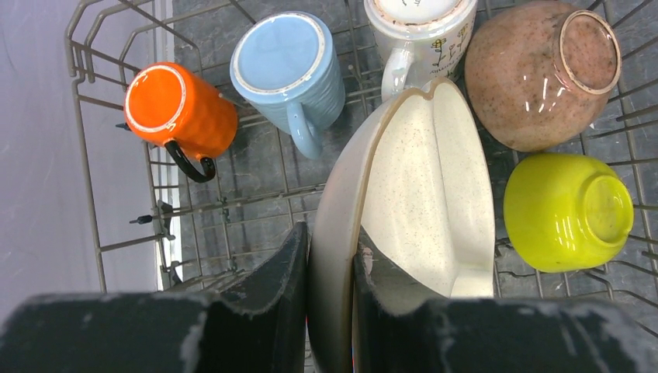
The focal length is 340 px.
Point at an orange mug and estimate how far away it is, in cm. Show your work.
Location: (177, 108)
Opposite edges: (160, 146), (206, 81)
Apparent size = sqrt((206 - 160)**2 + (146 - 81)**2) = 80 px
True size ~ 8.1 cm
Depth = focal length * true size / apparent size = 340 * 8.1 / 80 = 34.4 cm
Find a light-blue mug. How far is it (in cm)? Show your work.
Location: (289, 68)
Opposite edges: (250, 28), (339, 113)
Apparent size = sqrt((339 - 250)**2 + (113 - 28)**2) = 123 px
True size ~ 11.9 cm
Depth = focal length * true size / apparent size = 340 * 11.9 / 123 = 32.9 cm
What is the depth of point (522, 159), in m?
0.313
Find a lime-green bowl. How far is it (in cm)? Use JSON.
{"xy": [566, 211], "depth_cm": 26.1}
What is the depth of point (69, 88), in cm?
40.2
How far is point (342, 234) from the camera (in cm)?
10.5
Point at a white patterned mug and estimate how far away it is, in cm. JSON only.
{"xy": [419, 27], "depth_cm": 24.3}
